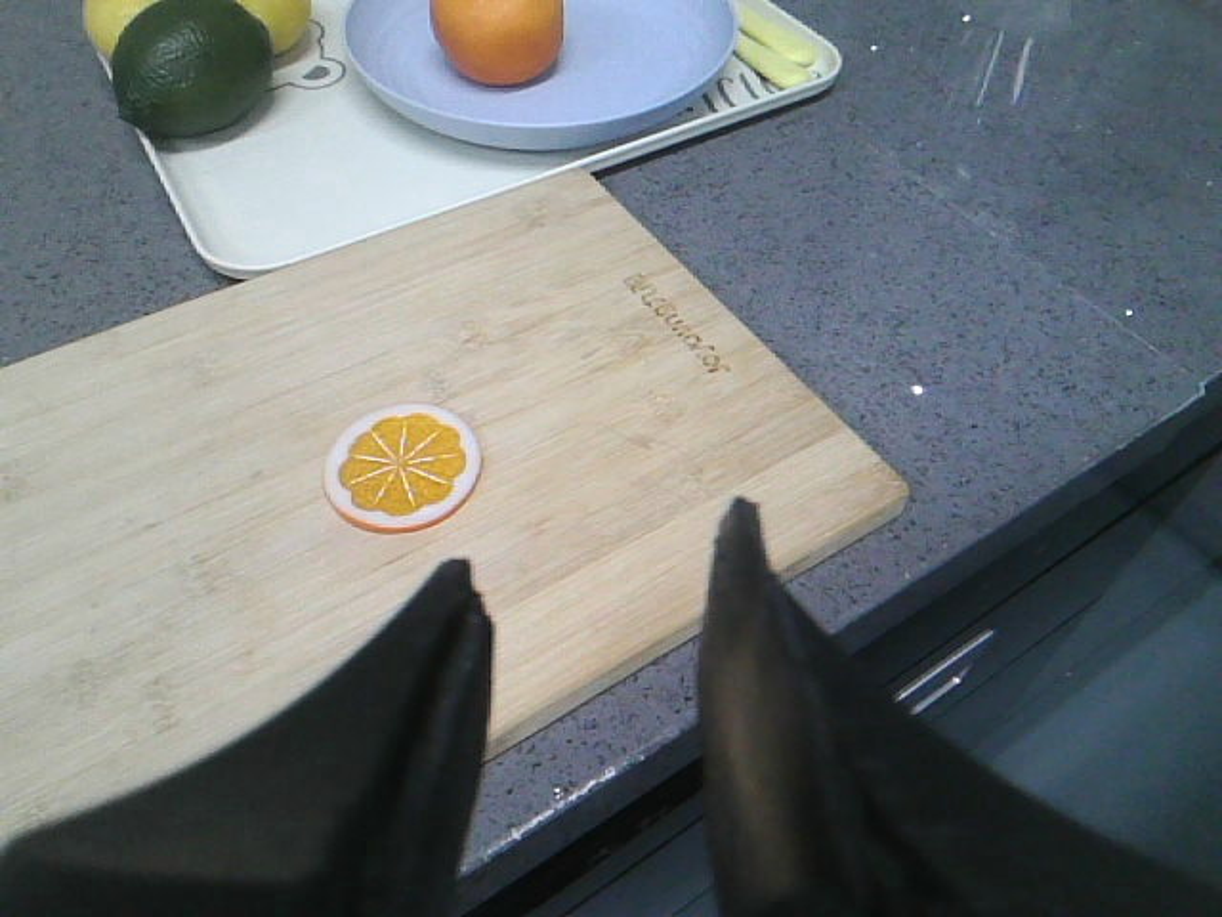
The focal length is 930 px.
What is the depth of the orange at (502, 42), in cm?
51.1
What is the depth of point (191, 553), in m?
0.327
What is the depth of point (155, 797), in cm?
6.8
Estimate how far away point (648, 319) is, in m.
0.404
